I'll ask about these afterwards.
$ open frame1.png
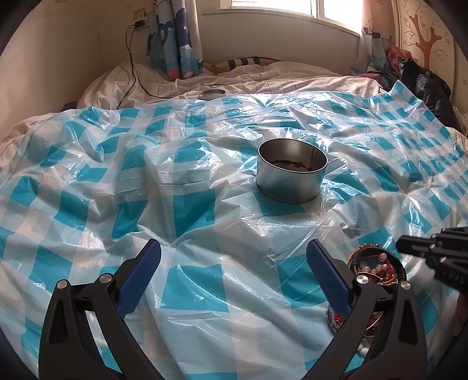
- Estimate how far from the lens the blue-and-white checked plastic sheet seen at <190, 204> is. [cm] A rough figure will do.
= 22
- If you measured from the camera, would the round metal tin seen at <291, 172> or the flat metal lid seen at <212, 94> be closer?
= round metal tin
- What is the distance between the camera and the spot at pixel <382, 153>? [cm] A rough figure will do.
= 28
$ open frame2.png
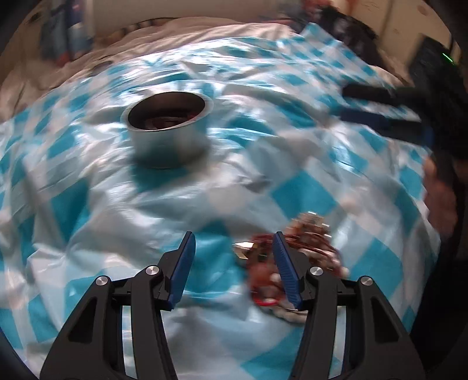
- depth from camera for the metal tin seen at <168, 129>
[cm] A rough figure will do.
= 15
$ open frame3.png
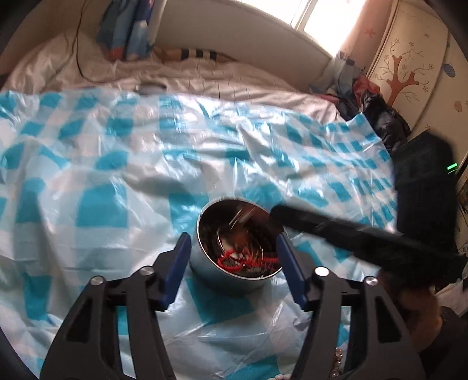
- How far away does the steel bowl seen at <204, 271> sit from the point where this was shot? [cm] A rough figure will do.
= 15
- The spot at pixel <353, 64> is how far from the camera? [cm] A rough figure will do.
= 81
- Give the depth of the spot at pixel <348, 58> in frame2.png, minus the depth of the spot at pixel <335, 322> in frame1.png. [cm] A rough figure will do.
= 40
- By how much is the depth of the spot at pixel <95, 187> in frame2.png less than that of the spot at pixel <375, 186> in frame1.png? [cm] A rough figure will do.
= 8
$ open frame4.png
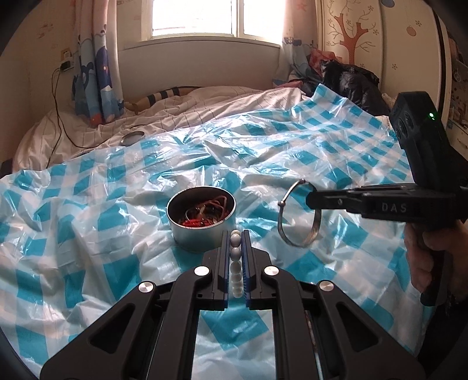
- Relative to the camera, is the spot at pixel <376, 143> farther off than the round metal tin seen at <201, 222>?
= yes
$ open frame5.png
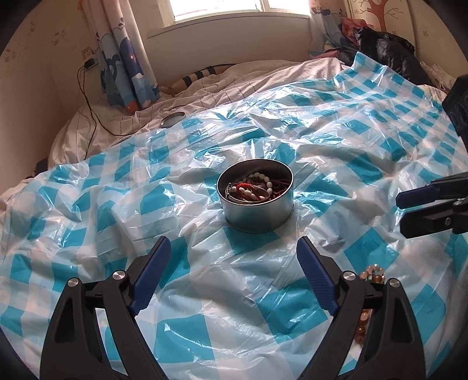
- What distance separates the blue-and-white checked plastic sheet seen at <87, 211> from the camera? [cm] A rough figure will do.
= 30
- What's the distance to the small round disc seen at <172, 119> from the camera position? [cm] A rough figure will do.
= 60
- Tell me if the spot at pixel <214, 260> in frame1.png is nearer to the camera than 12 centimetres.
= no
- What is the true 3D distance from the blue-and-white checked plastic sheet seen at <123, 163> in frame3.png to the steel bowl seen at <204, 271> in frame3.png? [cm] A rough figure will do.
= 18
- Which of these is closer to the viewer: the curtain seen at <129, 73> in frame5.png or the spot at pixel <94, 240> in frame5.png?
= spot at pixel <94, 240> in frame5.png
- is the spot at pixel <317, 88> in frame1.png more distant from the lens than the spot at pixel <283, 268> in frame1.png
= yes
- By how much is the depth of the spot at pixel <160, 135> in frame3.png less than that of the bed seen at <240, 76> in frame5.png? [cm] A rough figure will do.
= 46
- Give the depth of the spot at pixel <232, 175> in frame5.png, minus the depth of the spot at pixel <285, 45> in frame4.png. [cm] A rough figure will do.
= -69
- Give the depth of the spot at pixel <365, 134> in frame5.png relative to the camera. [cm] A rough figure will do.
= 29
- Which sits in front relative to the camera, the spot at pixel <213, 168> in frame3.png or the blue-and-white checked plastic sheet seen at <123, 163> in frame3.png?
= blue-and-white checked plastic sheet seen at <123, 163> in frame3.png
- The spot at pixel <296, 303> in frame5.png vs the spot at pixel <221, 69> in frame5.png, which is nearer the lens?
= spot at pixel <296, 303> in frame5.png
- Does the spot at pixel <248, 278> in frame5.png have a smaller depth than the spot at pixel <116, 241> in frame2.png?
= no
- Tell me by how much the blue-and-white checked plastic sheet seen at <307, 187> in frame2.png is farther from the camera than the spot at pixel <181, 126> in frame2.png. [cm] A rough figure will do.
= 3
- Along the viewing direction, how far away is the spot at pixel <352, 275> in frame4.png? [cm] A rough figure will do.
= 18
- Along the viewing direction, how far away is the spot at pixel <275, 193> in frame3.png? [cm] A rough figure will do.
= 27
